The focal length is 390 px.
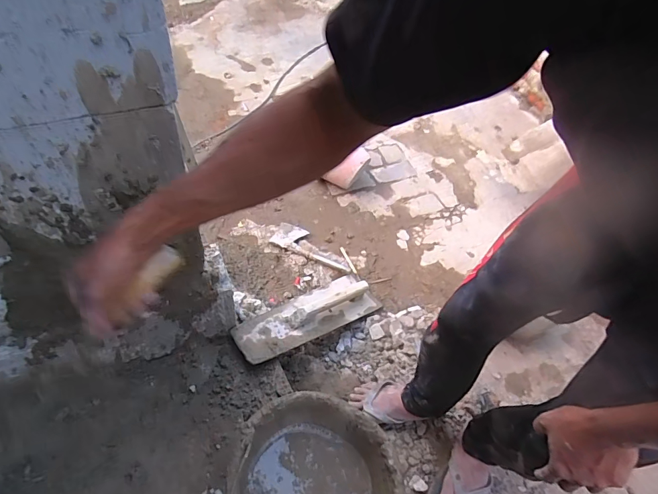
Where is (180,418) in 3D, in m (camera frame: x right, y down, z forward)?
(-0.315, 0.363, 0.804)

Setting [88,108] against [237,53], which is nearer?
[88,108]

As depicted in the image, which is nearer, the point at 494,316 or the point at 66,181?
the point at 66,181

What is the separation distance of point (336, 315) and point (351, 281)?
0.178 meters

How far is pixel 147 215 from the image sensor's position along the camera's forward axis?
1.239 feet

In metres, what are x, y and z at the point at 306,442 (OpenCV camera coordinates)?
(-0.044, 0.365, 0.723)

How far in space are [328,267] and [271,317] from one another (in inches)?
14.00

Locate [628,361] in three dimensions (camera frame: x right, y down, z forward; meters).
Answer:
(0.380, 0.146, 0.521)

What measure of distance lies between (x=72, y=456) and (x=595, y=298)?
906mm

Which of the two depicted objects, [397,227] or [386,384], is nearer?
[386,384]

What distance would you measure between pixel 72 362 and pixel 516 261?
82.8 cm

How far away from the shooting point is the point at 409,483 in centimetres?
93.1

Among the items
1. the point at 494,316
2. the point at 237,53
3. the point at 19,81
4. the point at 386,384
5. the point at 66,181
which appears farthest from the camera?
the point at 237,53

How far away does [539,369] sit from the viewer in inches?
45.50

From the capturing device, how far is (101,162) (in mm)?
500

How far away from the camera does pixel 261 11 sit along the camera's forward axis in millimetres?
2290

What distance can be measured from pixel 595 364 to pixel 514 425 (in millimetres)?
255

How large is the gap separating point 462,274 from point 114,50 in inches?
48.97

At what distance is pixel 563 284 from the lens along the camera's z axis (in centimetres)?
55.9

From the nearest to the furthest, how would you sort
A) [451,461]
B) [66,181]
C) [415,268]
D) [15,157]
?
1. [15,157]
2. [66,181]
3. [451,461]
4. [415,268]

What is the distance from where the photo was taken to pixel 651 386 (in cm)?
49.9

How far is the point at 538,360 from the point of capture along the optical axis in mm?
1172

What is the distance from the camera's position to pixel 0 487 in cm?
62.6
